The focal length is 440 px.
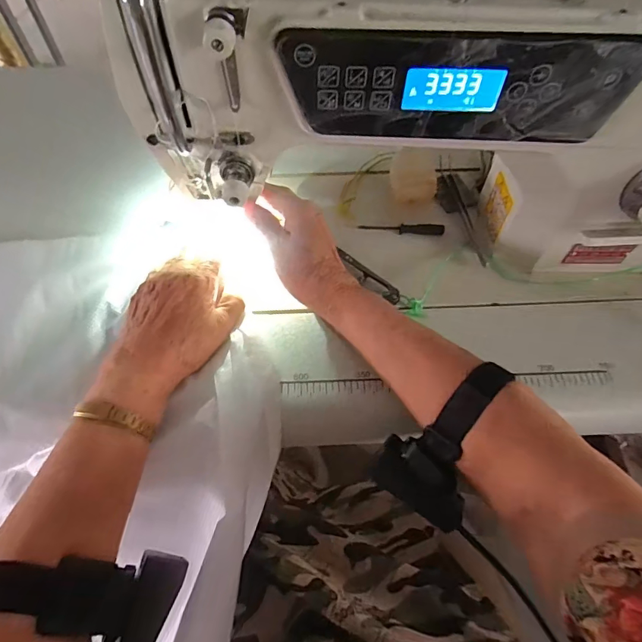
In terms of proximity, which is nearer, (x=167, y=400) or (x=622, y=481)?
(x=622, y=481)

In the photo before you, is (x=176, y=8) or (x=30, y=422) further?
(x=30, y=422)

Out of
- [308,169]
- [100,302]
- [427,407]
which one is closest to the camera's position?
[427,407]

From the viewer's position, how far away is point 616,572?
20.1 cm

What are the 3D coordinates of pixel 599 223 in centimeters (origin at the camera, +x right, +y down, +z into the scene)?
(21.6, -7.6, 34.0)

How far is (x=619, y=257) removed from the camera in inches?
15.01

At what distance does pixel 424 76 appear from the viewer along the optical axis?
25.4 cm

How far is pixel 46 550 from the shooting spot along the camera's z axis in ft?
0.772

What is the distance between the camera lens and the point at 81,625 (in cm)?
23.9

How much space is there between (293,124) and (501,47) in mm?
125

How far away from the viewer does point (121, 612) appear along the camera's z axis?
0.260 meters

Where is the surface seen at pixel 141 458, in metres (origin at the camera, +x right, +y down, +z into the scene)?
(-0.120, 0.092, 0.294)

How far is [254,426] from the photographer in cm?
32.3

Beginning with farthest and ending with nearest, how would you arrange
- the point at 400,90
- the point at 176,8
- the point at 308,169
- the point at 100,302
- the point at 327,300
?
1. the point at 308,169
2. the point at 100,302
3. the point at 327,300
4. the point at 400,90
5. the point at 176,8

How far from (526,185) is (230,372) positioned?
10.57 inches

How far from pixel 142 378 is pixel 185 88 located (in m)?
0.188

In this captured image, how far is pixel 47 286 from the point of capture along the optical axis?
1.198 feet

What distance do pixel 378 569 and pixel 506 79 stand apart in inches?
17.53

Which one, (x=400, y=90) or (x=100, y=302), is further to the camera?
(x=100, y=302)

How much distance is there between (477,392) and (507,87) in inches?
7.17

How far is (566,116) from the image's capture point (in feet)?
0.878

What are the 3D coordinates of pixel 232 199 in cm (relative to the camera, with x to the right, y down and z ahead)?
(-5.9, -8.0, 28.9)

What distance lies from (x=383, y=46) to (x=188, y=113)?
0.406 feet
